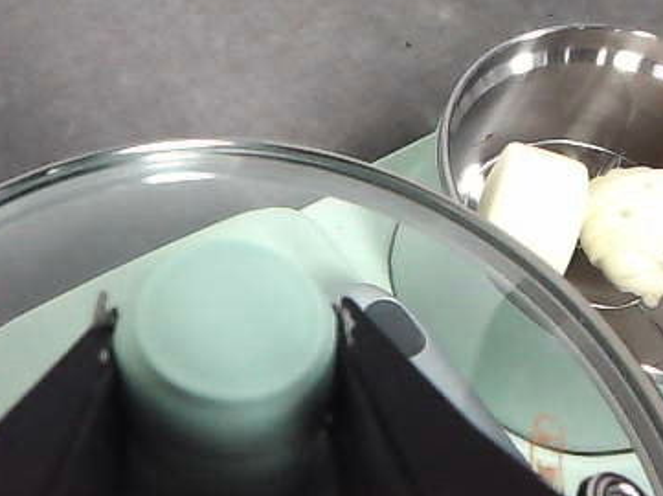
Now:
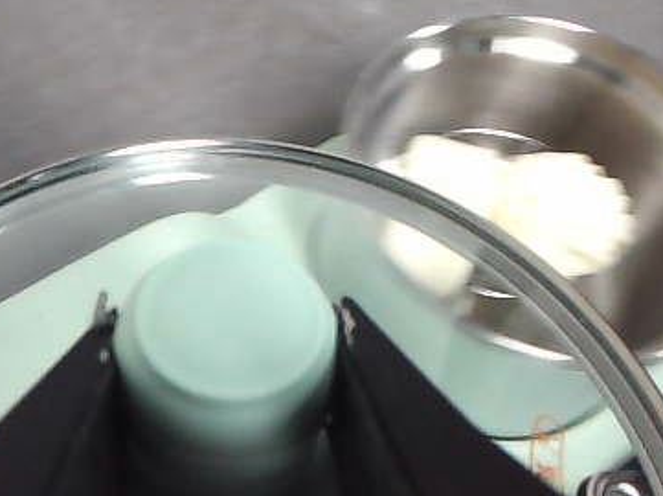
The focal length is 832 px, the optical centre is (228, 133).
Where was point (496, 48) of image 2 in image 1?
[595, 61]
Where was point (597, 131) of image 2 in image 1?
out of view
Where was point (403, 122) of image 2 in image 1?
[496, 130]
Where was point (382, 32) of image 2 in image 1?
[459, 39]
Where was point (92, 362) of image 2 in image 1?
on the gripper
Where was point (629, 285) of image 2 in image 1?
out of view
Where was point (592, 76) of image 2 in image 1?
out of view
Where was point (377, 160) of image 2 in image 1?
[472, 168]
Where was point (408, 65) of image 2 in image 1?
[507, 74]
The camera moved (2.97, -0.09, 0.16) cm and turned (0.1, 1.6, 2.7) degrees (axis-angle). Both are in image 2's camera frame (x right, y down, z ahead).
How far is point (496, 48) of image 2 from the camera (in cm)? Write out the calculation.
Same point in image 1: (595, 61)
Lens distortion: small
With the camera's turn undone = (595, 61) rotated by (-0.1, -1.6, -2.7) degrees = (564, 47)
Parallax in x = 564 - 496 = 68 px
Pixels from centre = 564 - 228 = 336 px
Depth = (focal length * move right - pixels from centre * move ahead) / parallax = (832 * 2.97 - 336 * 0.16) / 68 = (2471.04 - 53.76) / 68 = 2417.28 / 68 = 35.5 cm
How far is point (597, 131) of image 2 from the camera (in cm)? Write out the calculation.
Same point in image 1: out of view, so can't triangulate
Estimated depth: about 37.7 cm
